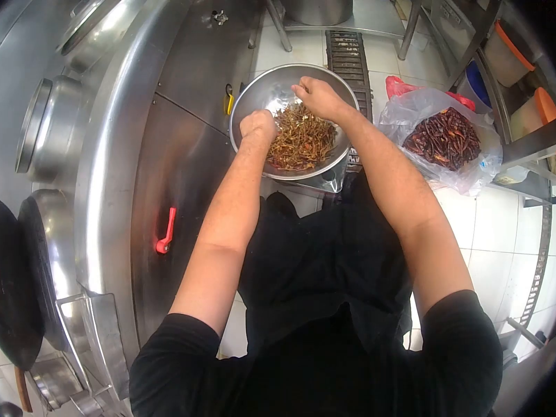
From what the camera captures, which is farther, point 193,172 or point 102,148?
point 193,172

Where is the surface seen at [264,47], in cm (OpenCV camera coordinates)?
(-5.5, -92.9, 97.3)

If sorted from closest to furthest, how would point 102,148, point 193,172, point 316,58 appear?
1. point 102,148
2. point 193,172
3. point 316,58

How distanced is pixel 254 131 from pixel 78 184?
36.4cm

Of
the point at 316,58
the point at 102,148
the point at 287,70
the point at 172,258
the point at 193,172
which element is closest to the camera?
the point at 102,148

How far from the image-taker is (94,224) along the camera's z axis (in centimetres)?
21.6

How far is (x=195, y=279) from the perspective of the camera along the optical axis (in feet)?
0.938

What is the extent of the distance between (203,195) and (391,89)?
588 millimetres

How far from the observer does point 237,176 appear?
1.310 ft

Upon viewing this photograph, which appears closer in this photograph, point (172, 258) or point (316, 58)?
point (172, 258)

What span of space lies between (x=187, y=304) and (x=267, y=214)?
300 mm

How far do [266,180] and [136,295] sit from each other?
71.1 cm

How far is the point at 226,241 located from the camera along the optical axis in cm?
34.0

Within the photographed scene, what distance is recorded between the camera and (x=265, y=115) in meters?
0.473

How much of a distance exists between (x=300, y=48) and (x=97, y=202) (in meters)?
1.175

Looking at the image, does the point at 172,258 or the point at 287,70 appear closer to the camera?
the point at 172,258

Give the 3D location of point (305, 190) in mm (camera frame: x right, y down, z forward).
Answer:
(114, -76, 891)

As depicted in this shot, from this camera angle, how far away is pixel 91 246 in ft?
0.700

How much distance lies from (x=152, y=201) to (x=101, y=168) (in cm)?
13.2

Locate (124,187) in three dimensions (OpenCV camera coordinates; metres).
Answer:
(-0.227, -0.032, 0.257)

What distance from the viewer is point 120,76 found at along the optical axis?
0.711 ft

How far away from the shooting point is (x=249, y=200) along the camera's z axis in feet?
1.292

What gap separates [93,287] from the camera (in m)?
0.214
